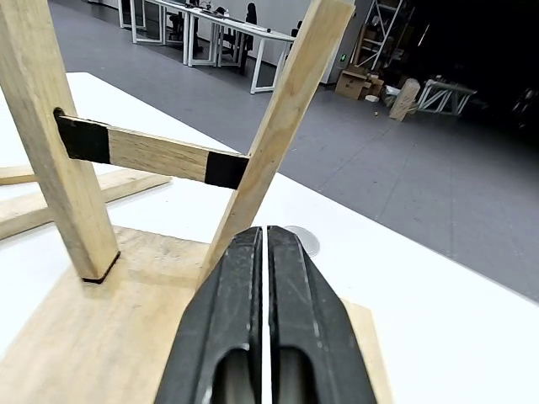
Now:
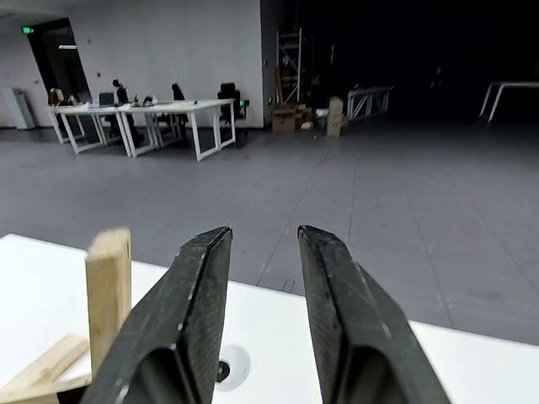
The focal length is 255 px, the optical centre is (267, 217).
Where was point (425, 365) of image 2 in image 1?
on the gripper
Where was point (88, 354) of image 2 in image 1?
[171, 185]
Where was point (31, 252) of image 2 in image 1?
[109, 91]
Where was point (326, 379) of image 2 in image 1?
on the gripper
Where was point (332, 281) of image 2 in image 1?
on the gripper
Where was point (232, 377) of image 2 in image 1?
hidden
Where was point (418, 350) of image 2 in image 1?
on the gripper
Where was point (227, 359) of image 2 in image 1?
hidden
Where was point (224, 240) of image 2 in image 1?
on the gripper
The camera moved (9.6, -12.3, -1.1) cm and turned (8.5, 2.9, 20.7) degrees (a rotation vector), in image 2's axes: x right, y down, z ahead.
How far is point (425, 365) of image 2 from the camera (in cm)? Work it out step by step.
Same point in image 1: it moves with the camera, so can't triangulate
Depth by eye ≈ 5.1 cm
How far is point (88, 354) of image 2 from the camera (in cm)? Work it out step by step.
Same point in image 1: (171, 185)
Lens distortion: small
With the camera's turn undone = (171, 185) rotated by (-8.5, -2.9, -20.7) degrees = (158, 261)
Shift in y = 261 - 354 = -93 px
Pixels from centre = 261 - 217 = 44 px
Depth = (focal length × move down - pixels from centre × move ahead) / shift = (255 × (-12.3) - 44 × (-1.1)) / (-93) = (-3136.5 - (-48.4)) / (-93) = -3088.1 / (-93) = 33.2 cm
